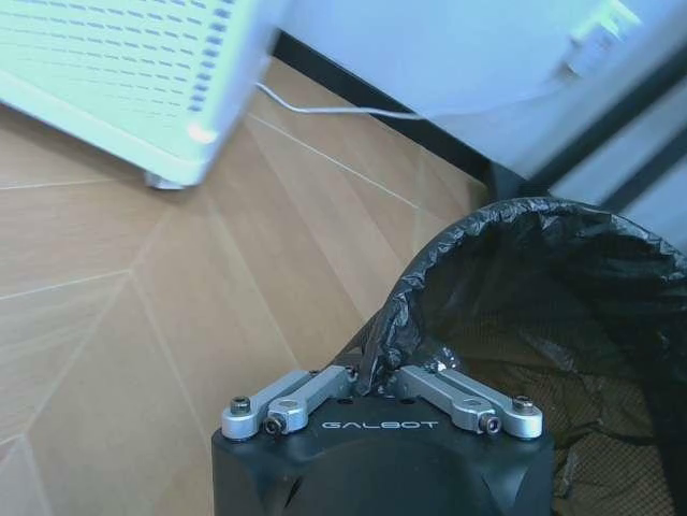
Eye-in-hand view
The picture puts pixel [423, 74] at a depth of 898 mm.
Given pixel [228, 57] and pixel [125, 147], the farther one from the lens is pixel [125, 147].
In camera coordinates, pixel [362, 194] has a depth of 808 mm.
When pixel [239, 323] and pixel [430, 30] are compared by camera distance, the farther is pixel [430, 30].
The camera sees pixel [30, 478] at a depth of 361 mm.
